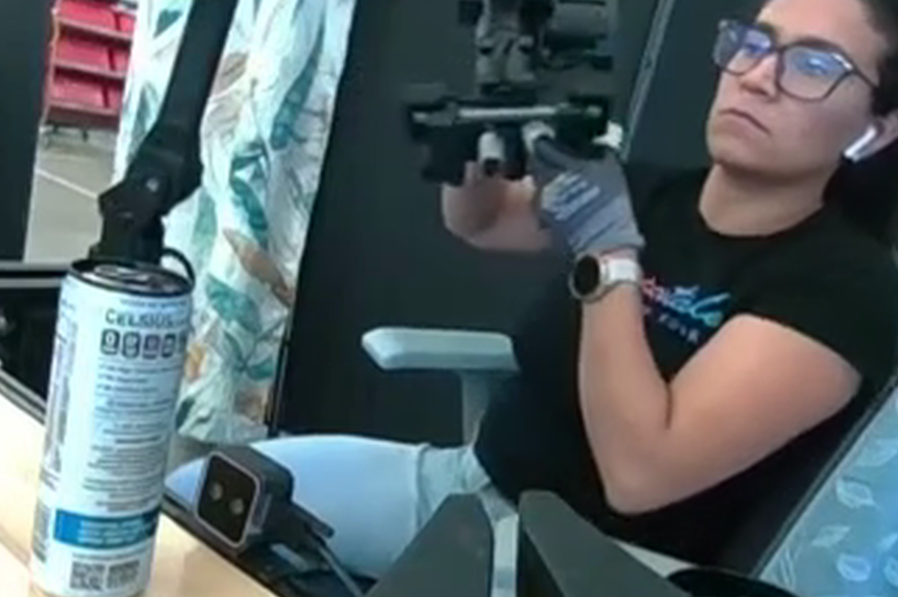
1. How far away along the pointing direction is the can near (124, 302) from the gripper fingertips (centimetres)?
~28.4 cm
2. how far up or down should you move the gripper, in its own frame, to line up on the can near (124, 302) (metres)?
down 0.045 m
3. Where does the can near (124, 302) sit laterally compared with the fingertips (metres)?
left 0.137 m
